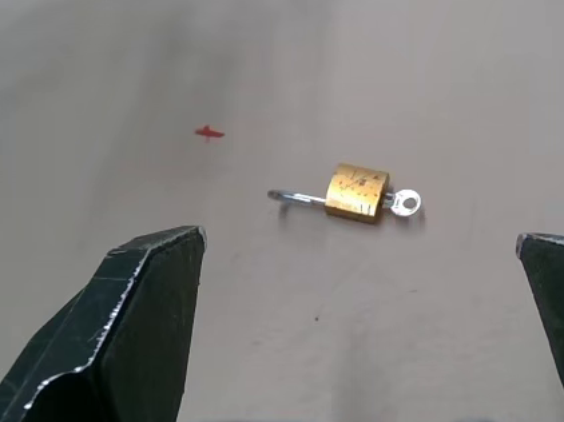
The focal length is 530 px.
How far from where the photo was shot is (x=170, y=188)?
223 mm

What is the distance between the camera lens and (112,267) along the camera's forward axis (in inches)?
2.89

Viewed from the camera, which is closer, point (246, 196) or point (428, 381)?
point (428, 381)

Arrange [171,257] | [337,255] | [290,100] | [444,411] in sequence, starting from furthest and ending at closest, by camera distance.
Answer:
1. [290,100]
2. [337,255]
3. [444,411]
4. [171,257]

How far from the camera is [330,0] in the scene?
0.294 m

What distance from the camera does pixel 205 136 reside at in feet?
0.787

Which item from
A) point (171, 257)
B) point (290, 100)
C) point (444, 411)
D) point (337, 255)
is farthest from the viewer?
point (290, 100)

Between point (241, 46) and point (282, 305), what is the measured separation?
0.155 metres

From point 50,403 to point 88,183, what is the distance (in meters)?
0.186

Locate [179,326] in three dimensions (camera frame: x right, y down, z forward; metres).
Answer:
(-0.016, 0.019, 0.087)

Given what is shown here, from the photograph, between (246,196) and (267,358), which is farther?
(246,196)

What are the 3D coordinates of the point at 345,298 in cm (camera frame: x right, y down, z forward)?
(2.2, 3.0, 18.0)

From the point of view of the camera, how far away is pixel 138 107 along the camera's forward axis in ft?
0.849

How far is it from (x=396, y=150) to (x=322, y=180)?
0.034 m

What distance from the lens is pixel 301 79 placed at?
0.836ft

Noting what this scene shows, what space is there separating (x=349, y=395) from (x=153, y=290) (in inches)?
4.06

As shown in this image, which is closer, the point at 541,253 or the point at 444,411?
the point at 541,253

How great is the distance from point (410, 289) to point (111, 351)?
0.133m

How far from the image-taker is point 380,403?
0.155 metres

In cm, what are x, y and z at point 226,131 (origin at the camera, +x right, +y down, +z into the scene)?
(-2.4, -3.6, 24.0)

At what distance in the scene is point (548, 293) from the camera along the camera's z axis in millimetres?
88

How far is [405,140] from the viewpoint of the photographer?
0.219 metres

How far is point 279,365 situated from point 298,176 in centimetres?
8.0
